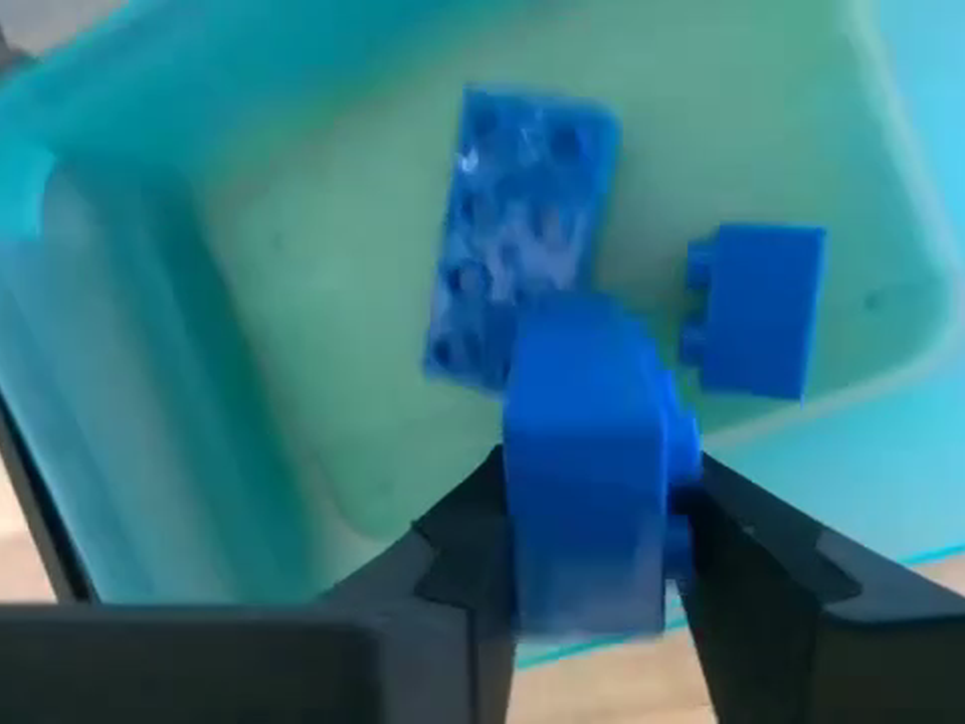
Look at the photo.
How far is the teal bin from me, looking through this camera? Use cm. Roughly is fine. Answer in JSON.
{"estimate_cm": 17}

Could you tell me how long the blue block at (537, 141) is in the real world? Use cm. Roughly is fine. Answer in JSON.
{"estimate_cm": 6}

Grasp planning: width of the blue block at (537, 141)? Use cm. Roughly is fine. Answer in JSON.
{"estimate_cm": 3}

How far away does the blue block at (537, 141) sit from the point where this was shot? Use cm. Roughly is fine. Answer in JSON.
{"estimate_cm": 13}

